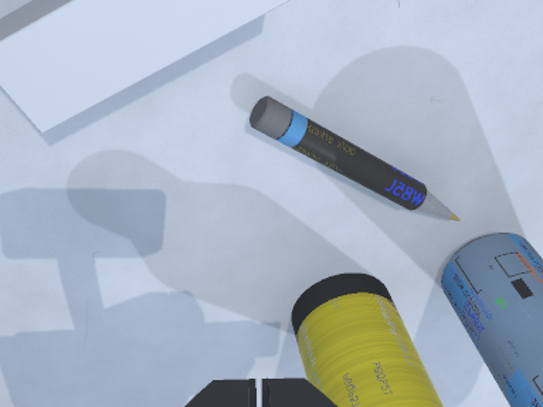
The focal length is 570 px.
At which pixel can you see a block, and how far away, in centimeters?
(135, 12), 17.3 centimeters

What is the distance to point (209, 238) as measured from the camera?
27.5 cm

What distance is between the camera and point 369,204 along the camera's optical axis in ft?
0.920

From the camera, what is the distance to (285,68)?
228mm

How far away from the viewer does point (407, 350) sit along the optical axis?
27.3 cm

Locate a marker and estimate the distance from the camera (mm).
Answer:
(343, 156), 243 mm

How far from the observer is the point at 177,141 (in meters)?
0.239

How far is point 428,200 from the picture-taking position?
270 millimetres

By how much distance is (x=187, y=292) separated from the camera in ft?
0.965

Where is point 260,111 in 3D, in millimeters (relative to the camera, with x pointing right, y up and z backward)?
(-5, 37, -228)

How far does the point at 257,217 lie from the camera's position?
0.894ft

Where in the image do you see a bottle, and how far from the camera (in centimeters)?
[380,380], 25.4 centimeters
